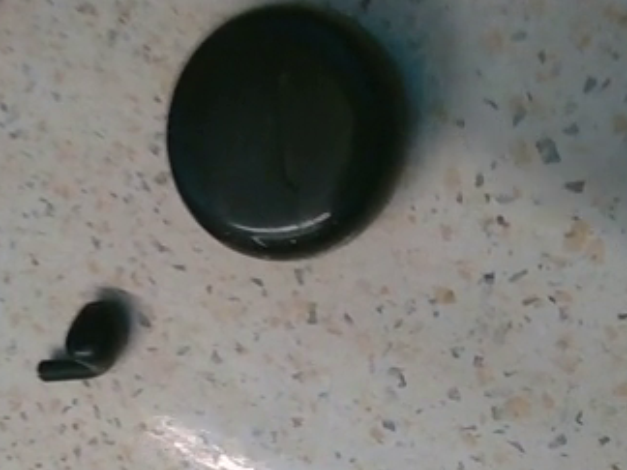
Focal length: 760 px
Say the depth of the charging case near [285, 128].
14.0 centimetres
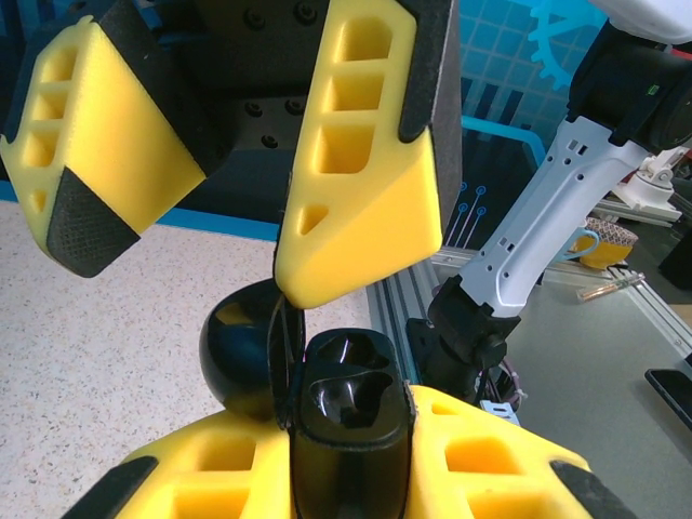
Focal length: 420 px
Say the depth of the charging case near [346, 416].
7.5 centimetres
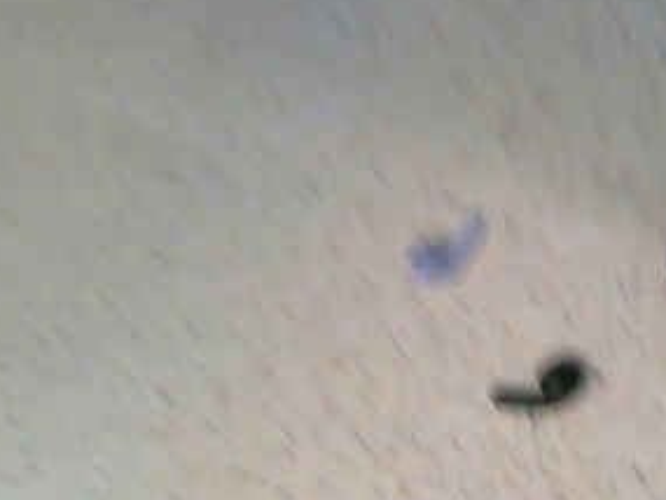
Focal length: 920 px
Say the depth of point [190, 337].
38.7 centimetres
